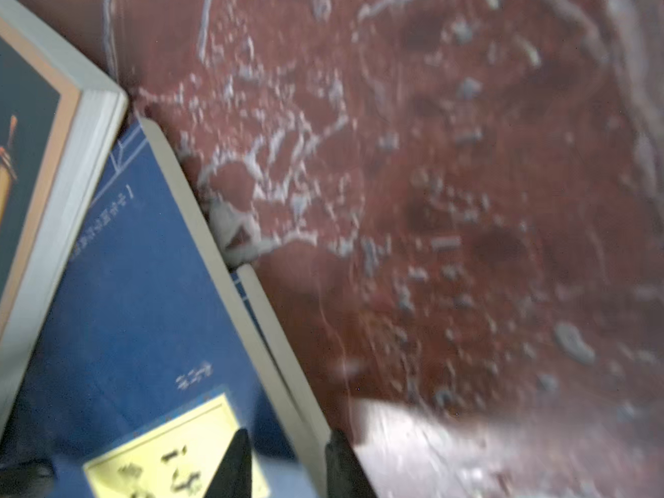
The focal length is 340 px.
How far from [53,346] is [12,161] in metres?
0.071

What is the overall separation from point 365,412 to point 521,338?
1.94 inches

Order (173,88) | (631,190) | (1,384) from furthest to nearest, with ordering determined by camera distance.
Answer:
1. (1,384)
2. (173,88)
3. (631,190)

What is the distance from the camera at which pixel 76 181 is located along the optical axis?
10.1cm

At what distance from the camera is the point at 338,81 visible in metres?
0.095

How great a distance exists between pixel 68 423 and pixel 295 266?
0.120 metres

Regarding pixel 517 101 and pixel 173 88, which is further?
pixel 173 88

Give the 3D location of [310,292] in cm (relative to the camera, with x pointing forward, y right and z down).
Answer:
(10.9, -0.8, 1.3)

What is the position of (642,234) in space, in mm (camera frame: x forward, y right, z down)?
(85, 67, -3)

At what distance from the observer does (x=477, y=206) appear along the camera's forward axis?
9.2cm

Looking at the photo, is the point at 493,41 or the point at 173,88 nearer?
the point at 493,41

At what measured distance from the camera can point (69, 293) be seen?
4.67 inches

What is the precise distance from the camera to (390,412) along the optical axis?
10.9cm

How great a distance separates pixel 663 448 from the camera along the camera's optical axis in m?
0.091

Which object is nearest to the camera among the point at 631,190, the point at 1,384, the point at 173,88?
the point at 631,190

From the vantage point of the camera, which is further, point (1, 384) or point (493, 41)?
point (1, 384)

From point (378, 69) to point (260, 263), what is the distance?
0.063m

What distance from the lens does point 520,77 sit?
85mm

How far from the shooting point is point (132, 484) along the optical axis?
0.393ft

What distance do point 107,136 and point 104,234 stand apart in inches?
1.21

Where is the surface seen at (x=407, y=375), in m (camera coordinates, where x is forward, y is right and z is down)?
(0.105, 0.022, 0.035)

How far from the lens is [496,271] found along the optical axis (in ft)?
0.307

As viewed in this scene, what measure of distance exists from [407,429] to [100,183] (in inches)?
4.91
